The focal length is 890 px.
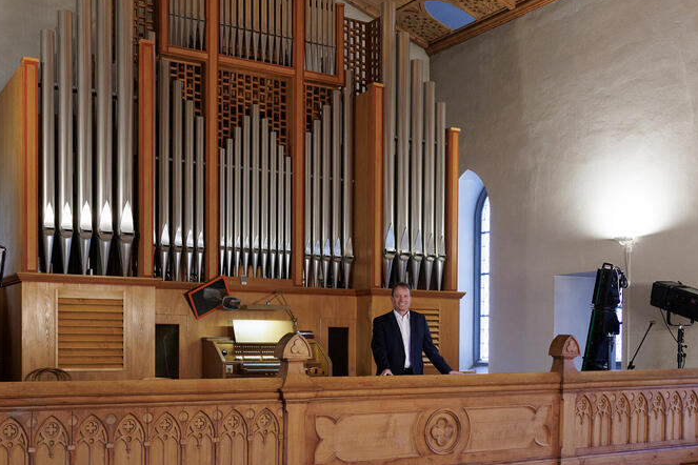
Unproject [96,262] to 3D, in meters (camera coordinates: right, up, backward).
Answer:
(-2.11, -0.25, -7.34)

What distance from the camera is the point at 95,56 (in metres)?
7.71

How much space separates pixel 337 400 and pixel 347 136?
413cm

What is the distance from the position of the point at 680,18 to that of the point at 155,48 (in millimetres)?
4934

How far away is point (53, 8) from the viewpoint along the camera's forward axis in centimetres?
912

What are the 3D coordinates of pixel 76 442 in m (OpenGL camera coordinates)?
(-1.40, -1.08, -4.52)

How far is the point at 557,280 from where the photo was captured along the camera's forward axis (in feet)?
32.3

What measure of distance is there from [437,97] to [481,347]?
3.27 m

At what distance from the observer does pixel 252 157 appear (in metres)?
8.42

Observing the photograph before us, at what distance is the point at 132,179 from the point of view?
7564mm

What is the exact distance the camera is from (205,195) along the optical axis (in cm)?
811

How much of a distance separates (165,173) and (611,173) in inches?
177

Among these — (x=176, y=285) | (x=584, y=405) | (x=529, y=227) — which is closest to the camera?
(x=584, y=405)

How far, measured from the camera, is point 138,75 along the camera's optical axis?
788 centimetres

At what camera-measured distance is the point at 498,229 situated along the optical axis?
10.7 metres

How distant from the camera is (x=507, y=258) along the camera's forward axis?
1052 centimetres

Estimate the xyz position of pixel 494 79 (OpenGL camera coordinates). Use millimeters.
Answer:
(1729, 1829, -10752)

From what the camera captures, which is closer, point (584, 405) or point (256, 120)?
point (584, 405)

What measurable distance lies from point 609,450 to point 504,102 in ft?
16.5

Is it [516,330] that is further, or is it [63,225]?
[516,330]

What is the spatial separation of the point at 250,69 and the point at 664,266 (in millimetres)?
4379

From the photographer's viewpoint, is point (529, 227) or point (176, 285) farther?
point (529, 227)

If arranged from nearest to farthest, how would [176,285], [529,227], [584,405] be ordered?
[584,405], [176,285], [529,227]
